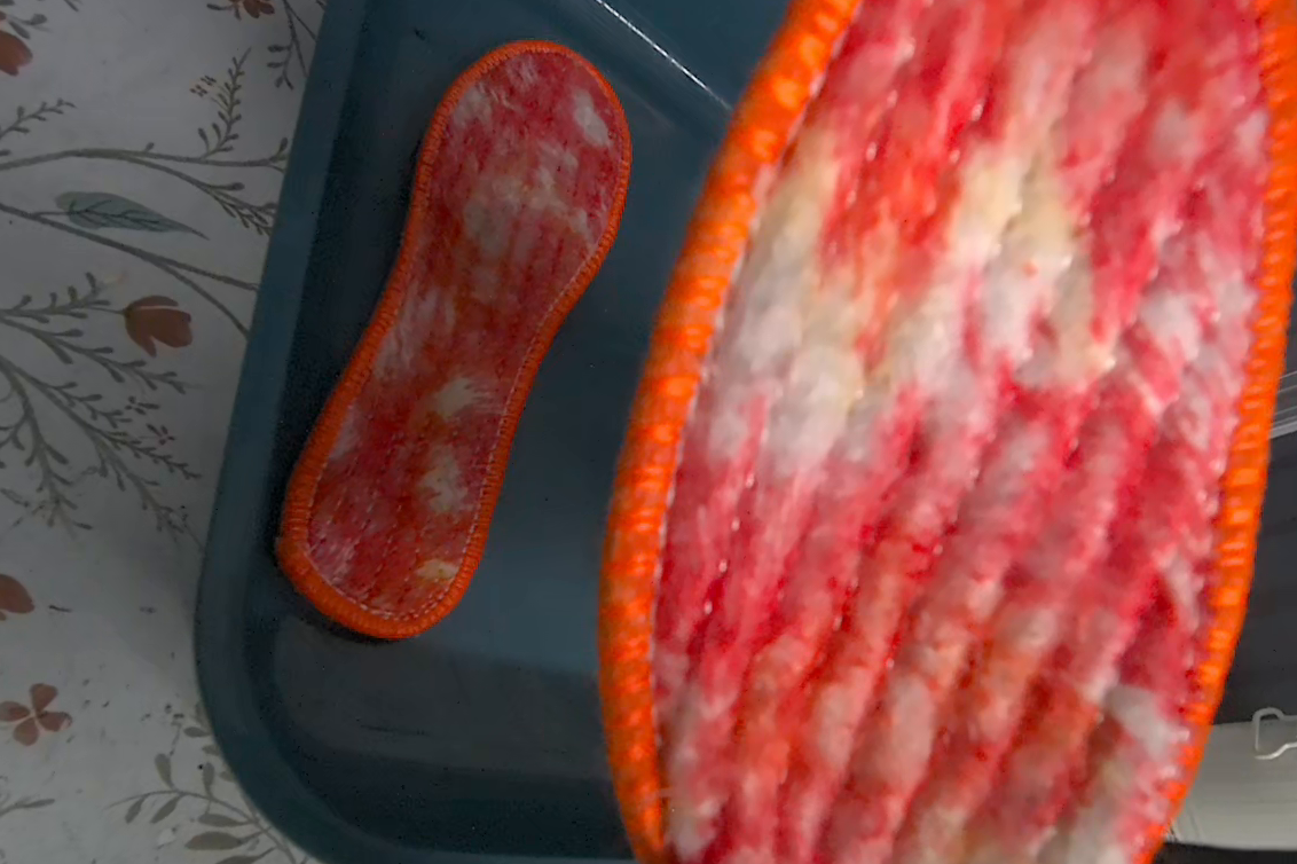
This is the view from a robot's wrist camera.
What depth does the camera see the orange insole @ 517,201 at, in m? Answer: approximately 0.276 meters
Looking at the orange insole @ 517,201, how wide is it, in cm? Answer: approximately 5.2 centimeters
